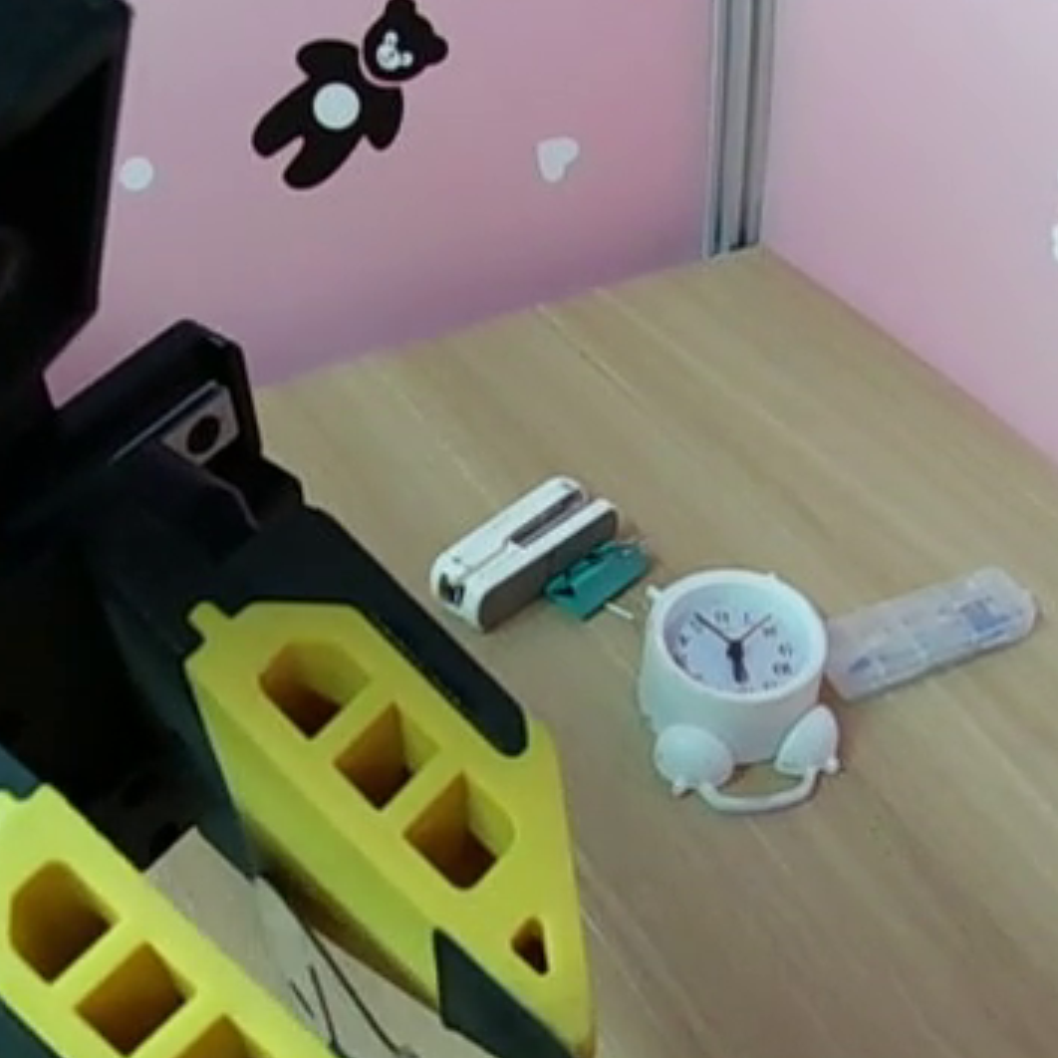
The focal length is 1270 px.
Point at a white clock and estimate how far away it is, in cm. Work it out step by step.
Location: (733, 653)
Opposite edges: (642, 700), (820, 682)
Size in pixels = √((820 − 642)² + (700 − 682)²) = 179 px
Physical size ≈ 8.2 cm
Depth = focal length × physical size ÷ size in pixels = 1270 × 8.2 ÷ 179 = 58.2 cm
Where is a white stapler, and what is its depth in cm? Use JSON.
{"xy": [485, 575], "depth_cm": 62.3}
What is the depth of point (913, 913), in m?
0.48
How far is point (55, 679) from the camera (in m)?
0.16
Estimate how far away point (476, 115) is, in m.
0.85
